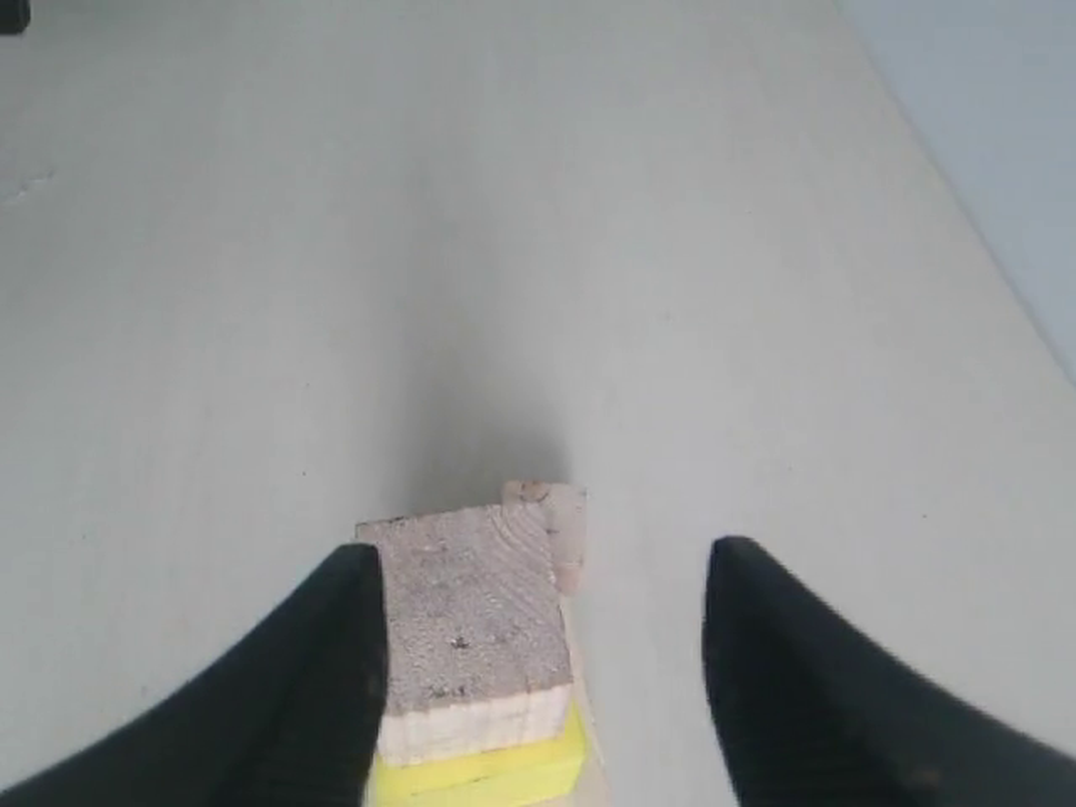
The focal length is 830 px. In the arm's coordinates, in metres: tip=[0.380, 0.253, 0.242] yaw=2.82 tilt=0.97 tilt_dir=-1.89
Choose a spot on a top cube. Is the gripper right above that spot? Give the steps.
Top cube: at (468, 631)
Going straight down, the gripper lands at: (528, 770)
Gap right in the image ≈ -0.015 m
Gap up in the image ≈ 0.021 m
Image right, in the arm's axes = (cos(yaw), sin(yaw)) = (cos(2.82), sin(2.82)) = (-0.949, 0.316)
Image up, in the arm's axes = (-sin(yaw), cos(yaw)) = (-0.316, -0.949)
Move = gap right × image right + gap up × image up = -0.015 × (-0.949, 0.316) + 0.021 × (-0.316, -0.949) = (0.008, -0.025) m
New position = tip + move = (0.380, 0.253) + (0.008, -0.025) = (0.388, 0.228) m
Distance to move = √(0.008² + (-0.025)²) = 0.026 m
Lined up (within 0.02 m)? 0.026 ≥ 0.02, so no
